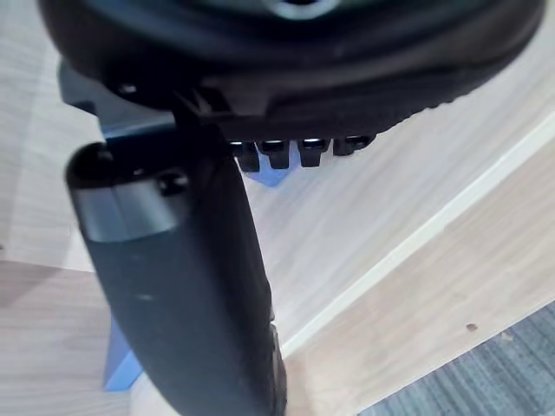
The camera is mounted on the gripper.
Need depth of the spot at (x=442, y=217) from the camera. It's 0.137 metres away.
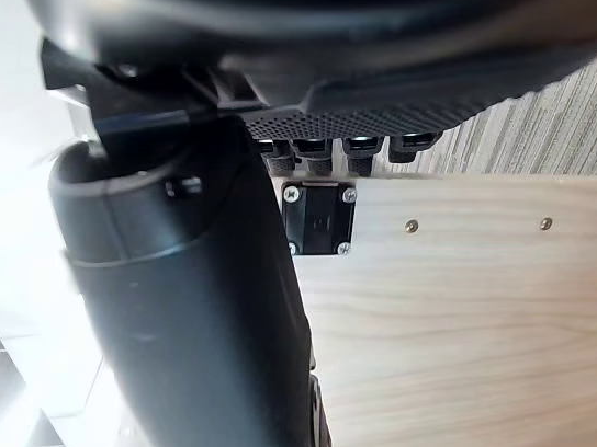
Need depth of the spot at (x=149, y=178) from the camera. It's 0.045 metres away.
